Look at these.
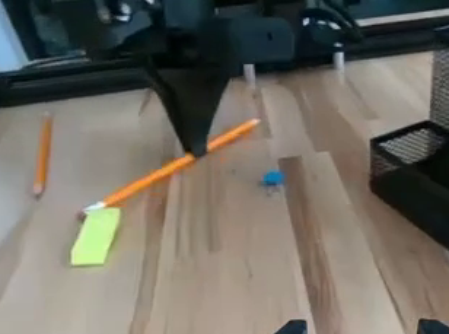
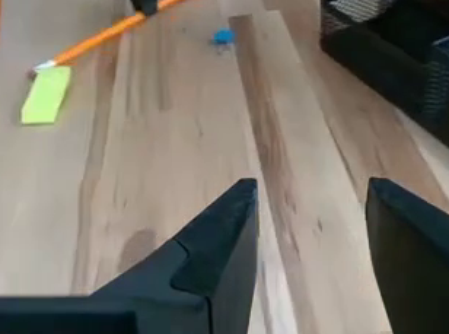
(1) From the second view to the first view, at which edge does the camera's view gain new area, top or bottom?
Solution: top
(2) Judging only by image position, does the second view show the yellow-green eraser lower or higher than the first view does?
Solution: higher
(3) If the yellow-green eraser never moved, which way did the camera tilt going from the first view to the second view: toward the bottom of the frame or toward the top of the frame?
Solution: toward the bottom of the frame
